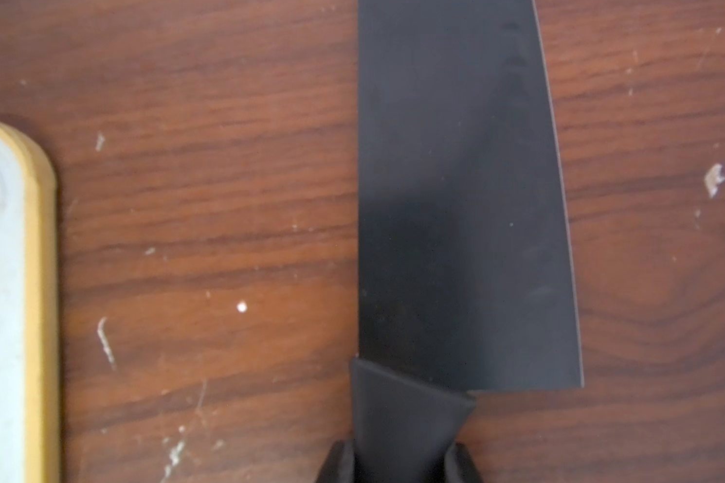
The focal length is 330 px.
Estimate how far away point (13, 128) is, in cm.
11.5
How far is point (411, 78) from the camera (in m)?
0.114
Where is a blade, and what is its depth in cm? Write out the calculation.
Position in the image: (469, 315)
Edges: (359, 181), (561, 180)
Span in the image = √((561 − 359)² + (181 − 180)²) = 202 px
Actual span ≈ 6.7 cm
Distance from the camera = focal length × actual span / span in the image = 330 × 6.7 / 202 = 10.9 cm
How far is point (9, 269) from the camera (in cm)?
10.6
